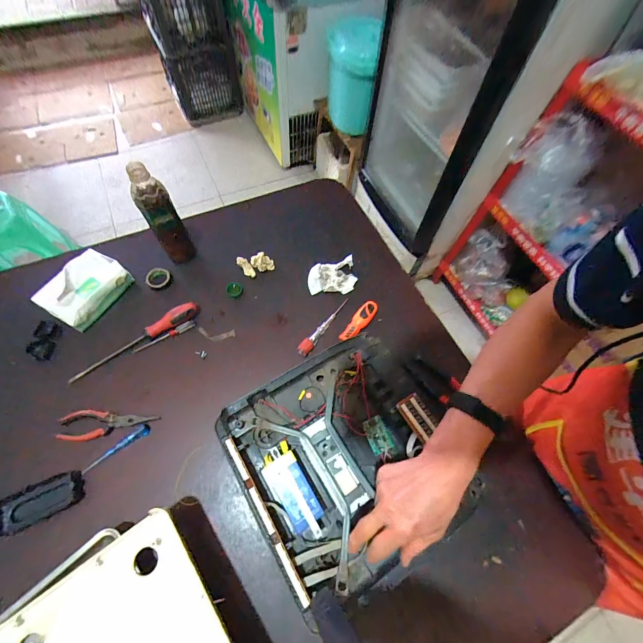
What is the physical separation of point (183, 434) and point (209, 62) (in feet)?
6.874

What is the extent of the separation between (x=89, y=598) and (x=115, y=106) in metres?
2.793

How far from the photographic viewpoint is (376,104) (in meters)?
1.428

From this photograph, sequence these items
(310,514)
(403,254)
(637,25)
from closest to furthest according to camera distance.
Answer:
(310,514)
(637,25)
(403,254)

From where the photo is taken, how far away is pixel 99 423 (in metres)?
0.514

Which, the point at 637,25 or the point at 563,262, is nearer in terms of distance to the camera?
the point at 637,25

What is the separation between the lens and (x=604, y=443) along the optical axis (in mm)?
383

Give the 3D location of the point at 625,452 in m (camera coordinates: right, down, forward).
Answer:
(0.353, 0.152, 0.357)

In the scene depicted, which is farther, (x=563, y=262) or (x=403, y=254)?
(x=403, y=254)

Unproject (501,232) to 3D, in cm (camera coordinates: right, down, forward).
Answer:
(72.1, -35.5, 124.1)

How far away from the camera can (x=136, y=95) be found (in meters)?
2.043

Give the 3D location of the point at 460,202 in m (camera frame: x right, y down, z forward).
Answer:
(0.513, -0.439, 1.146)

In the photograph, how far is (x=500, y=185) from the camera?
1.117 metres

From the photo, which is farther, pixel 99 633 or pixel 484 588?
pixel 484 588

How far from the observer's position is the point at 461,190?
108.3cm

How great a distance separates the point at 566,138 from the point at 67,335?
133.5 centimetres

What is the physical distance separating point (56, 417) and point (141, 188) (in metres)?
0.421

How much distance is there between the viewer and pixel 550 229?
1039mm

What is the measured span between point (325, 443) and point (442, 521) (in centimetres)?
18.6

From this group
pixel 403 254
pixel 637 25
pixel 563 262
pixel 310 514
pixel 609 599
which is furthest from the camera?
pixel 403 254

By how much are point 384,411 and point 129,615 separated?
1.432 ft

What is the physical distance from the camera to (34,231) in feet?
3.994

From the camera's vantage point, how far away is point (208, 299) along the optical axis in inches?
24.41
